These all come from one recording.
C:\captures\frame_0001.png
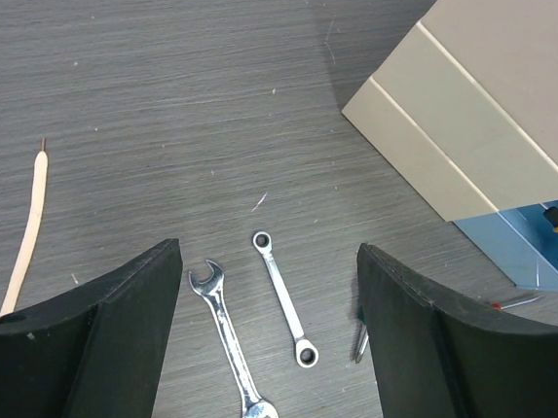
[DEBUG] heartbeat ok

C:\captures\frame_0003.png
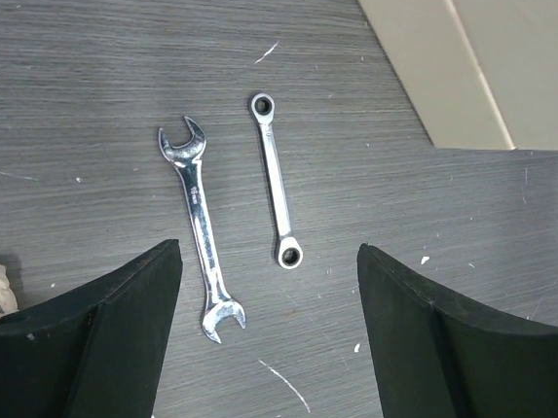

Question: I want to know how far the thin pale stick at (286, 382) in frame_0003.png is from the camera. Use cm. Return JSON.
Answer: {"estimate_cm": 33.4}

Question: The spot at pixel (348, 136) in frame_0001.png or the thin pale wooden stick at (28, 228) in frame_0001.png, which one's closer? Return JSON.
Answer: {"estimate": "thin pale wooden stick at (28, 228) in frame_0001.png"}

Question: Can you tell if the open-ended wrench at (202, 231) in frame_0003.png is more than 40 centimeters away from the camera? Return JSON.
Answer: {"estimate": false}

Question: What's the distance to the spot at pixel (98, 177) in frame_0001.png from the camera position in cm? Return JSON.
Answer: {"estimate_cm": 36.2}

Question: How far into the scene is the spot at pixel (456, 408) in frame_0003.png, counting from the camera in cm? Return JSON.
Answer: {"estimate_cm": 7.2}

